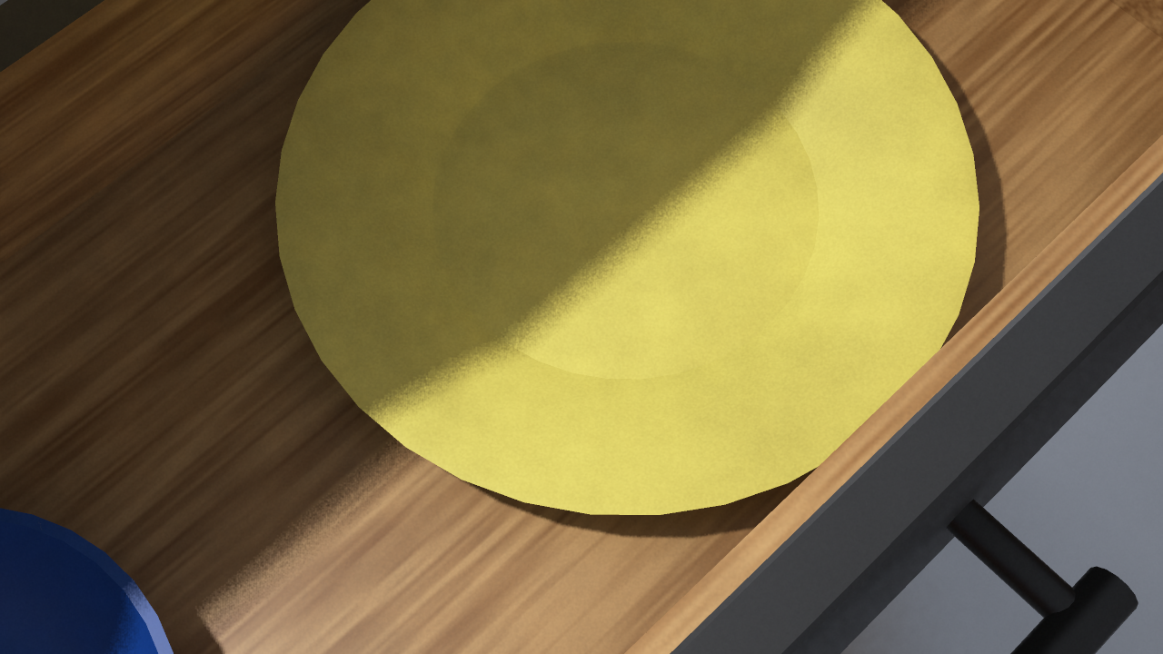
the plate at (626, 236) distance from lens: 37.9 centimeters
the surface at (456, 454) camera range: 34.2 centimeters
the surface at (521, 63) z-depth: 40.2 centimeters
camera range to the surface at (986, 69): 40.4 centimeters
